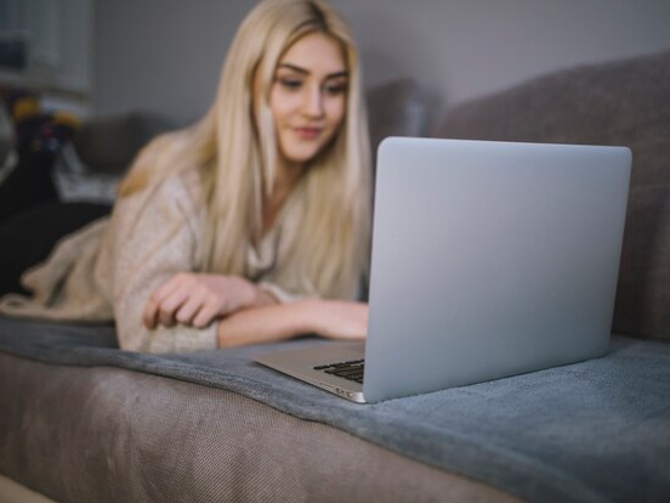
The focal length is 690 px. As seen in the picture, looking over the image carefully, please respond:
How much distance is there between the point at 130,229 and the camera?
118 cm

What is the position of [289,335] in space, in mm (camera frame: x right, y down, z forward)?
(-69, 129, 1059)

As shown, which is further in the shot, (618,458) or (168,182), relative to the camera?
(168,182)

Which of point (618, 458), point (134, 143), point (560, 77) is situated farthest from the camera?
point (134, 143)

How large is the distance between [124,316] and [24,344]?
146 mm

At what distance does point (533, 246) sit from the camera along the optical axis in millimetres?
697

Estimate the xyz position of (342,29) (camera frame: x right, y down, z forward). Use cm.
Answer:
(1, -41, 127)

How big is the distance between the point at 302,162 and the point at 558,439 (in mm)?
990

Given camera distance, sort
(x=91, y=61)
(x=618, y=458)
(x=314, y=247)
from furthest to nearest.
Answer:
(x=91, y=61) → (x=314, y=247) → (x=618, y=458)

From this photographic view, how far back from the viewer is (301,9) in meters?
1.25

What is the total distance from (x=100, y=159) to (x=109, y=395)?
5.39 ft

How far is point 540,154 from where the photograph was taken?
26.9 inches

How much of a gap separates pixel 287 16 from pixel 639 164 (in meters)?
0.64

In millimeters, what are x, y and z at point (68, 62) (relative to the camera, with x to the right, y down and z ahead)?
(-1387, -983, 3636)

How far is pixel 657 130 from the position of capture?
0.99 m

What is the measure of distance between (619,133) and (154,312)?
0.75 metres

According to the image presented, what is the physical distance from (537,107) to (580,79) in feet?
0.26

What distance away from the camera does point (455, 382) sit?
68cm

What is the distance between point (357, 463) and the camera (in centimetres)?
57

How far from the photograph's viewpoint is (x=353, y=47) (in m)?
1.29

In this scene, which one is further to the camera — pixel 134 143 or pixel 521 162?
pixel 134 143

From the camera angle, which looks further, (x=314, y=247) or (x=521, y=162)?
(x=314, y=247)

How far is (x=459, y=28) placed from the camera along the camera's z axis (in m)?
1.60
